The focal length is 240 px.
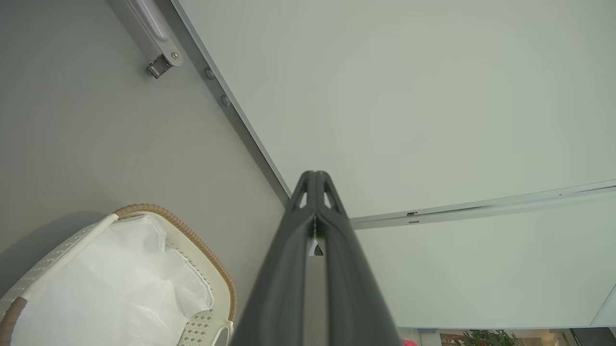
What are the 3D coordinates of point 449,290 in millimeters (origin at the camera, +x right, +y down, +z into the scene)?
(649, 591, 1072)

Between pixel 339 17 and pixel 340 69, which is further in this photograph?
pixel 340 69

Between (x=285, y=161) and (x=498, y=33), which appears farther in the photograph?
(x=285, y=161)

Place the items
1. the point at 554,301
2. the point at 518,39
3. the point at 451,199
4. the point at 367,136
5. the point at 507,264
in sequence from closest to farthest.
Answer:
1. the point at 518,39
2. the point at 367,136
3. the point at 451,199
4. the point at 507,264
5. the point at 554,301

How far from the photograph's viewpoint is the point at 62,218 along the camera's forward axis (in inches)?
13.78

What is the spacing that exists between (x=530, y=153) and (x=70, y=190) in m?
1.03

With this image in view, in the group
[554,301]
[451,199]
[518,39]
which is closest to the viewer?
[518,39]

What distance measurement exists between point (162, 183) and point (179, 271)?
0.20 m

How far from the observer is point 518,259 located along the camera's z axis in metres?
0.88

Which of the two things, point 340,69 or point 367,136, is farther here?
point 367,136

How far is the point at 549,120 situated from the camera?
55.8cm

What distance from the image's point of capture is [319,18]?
52.6cm

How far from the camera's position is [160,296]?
1.378 feet

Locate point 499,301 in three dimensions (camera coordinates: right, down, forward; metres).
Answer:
(0.887, 0.641, 1.055)

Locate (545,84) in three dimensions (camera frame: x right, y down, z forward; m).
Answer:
(0.535, -0.182, 0.512)

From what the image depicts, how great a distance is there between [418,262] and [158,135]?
3.447 feet

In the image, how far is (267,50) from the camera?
0.59 m

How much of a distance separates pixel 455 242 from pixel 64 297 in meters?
1.07

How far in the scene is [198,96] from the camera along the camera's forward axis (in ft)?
2.19

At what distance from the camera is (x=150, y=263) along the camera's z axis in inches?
15.91

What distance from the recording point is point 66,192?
36.1cm

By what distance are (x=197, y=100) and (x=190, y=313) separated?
1.721 feet

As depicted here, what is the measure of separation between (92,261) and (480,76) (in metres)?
0.82
